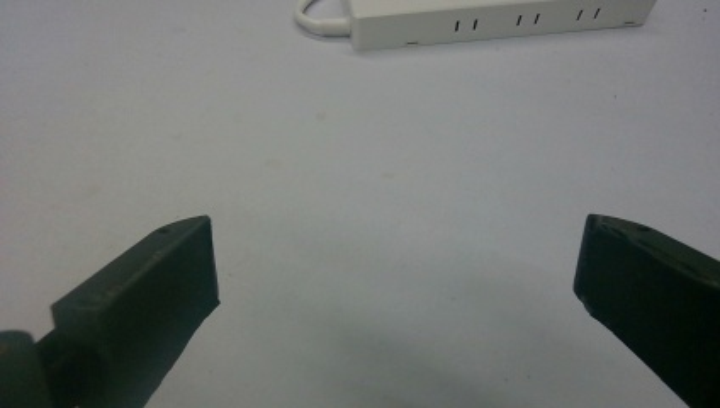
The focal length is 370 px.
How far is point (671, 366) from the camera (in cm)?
6.9
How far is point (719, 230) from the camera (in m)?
0.160
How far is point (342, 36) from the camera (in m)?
0.265
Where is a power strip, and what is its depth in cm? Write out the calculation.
Location: (500, 22)
Edge pixels: (298, 25), (642, 25)
Apparent span = 642 − 298 = 344 px
Physical span ≈ 25.0 cm
Depth = focal length × physical span / apparent span = 370 × 25.0 / 344 = 26.9 cm
